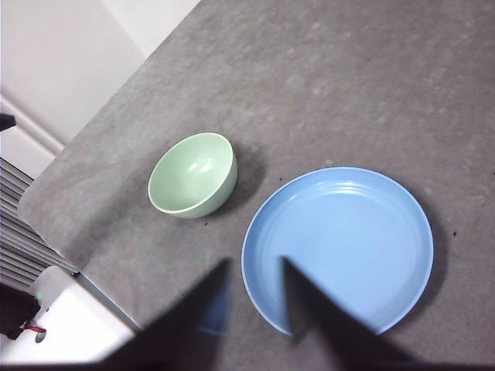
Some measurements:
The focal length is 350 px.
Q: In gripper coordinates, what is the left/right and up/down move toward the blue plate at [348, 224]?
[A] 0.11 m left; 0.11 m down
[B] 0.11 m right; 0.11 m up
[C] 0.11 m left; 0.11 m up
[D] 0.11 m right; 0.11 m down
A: [D] 0.11 m right; 0.11 m down
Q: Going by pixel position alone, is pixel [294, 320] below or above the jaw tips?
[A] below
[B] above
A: [A] below
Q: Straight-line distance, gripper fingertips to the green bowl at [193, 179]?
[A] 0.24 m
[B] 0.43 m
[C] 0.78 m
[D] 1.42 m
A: [B] 0.43 m
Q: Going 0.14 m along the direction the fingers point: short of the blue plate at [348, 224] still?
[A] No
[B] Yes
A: [B] Yes
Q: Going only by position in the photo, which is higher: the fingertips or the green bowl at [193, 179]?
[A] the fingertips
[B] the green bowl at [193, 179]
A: [B] the green bowl at [193, 179]
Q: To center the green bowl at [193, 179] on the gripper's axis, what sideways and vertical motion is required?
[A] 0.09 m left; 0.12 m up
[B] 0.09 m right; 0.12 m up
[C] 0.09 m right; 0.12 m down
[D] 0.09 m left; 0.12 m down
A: [D] 0.09 m left; 0.12 m down
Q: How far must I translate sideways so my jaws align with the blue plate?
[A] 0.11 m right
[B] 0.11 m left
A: [A] 0.11 m right
